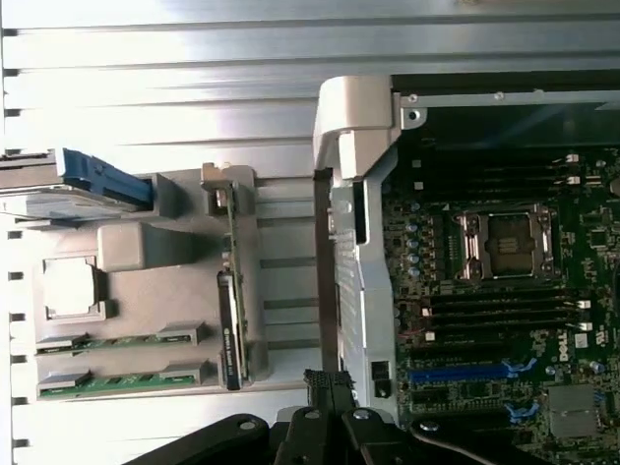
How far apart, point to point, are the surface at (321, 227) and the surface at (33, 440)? Just about 13.4 inches.
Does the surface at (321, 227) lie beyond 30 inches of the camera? no
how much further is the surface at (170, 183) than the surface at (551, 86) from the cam The gap is 5.1 inches.
